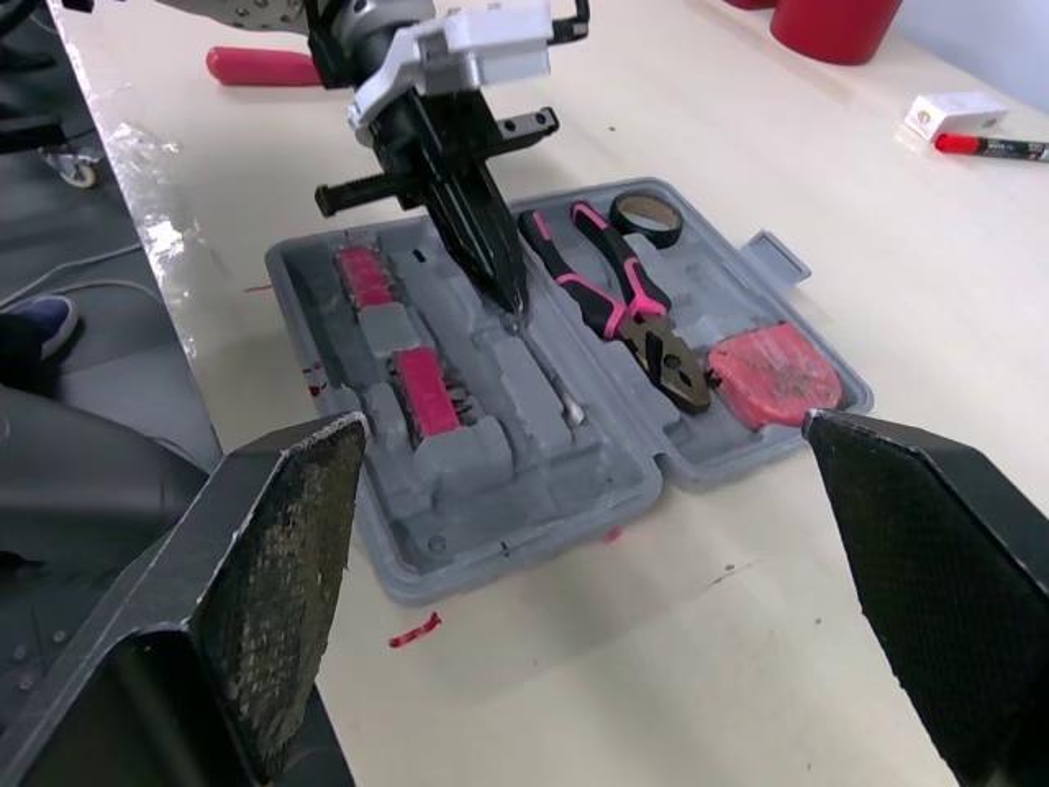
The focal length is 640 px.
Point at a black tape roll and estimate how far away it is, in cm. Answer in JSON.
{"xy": [664, 222], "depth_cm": 37.1}
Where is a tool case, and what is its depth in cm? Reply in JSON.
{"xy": [566, 450], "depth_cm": 26.9}
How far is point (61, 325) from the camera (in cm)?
108.9
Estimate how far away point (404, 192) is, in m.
0.304
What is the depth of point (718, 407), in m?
0.300
